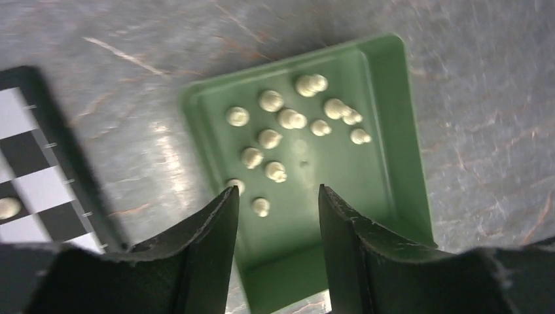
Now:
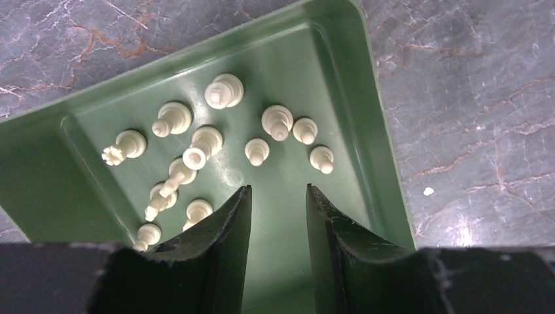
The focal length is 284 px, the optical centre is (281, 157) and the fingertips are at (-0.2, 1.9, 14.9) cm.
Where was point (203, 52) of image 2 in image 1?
[296, 61]
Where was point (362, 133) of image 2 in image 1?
[385, 123]
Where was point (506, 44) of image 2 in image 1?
[460, 76]
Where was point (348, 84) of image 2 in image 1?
[378, 90]
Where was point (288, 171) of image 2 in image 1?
[336, 143]
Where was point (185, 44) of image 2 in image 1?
[285, 55]
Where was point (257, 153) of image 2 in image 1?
[320, 128]
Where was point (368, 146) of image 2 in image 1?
[389, 133]
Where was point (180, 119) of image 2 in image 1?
[274, 102]
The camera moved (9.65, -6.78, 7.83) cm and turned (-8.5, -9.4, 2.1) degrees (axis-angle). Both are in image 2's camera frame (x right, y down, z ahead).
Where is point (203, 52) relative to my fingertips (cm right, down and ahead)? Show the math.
Same point in image 1: (296, 61)
Lens distortion: small
With the camera's turn undone = (296, 61) rotated by (8.5, 9.4, -2.1) degrees = (342, 7)
Shift in x = 342 − 203 = 139 px
Pixels from centre = 342 − 281 = 61 px
Depth = (focal length × move right − pixels from centre × move ahead) ÷ shift = (284 × 9.65 − 61 × 7.83) ÷ 139 = (2740.6 − 477.63) ÷ 139 = 2262.97 ÷ 139 = 16.3 cm
Right of the camera = (x − centre x) × depth ÷ focal length = (203 − 281) × 16.3 ÷ 284 = -4.5 cm
Down from the camera = (y − centre y) × depth ÷ focal length = (52 − 157) × 16.3 ÷ 284 = -6.0 cm
From the fingertips = (right, down, depth) − fingertips = (-4.5, -6.0, 16.3) − (-0.2, 1.9, 14.9) = (-4.3, -7.9, 1.4) cm
Between the fingers? no
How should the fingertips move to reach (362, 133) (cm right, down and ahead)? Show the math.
Same point in image 1: (385, 123)
Lens distortion: small
With the camera's turn undone = (385, 123) rotated by (8.5, 9.4, -2.1) degrees = (444, 69)
Shift in x = 444 − 362 = 82 px
Pixels from centre = 444 − 281 = 163 px
Depth = (focal length × move right − pixels from centre × move ahead) ÷ shift = (284 × 9.65 − 163 × 7.83) ÷ 82 = (2740.6 − 1276.29) ÷ 82 = 1464.31 ÷ 82 = 17.9 cm
Right of the camera = (x − centre x) × depth ÷ focal length = (362 − 281) × 17.9 ÷ 284 = 5.1 cm
Down from the camera = (y − centre y) × depth ÷ focal length = (133 − 157) × 17.9 ÷ 284 = -1.5 cm
From the fingertips = (right, down, depth) − fingertips = (5.1, -1.5, 17.9) − (-0.2, 1.9, 14.9) = (5.3, -3.4, 3.0) cm
Between the fingers? no
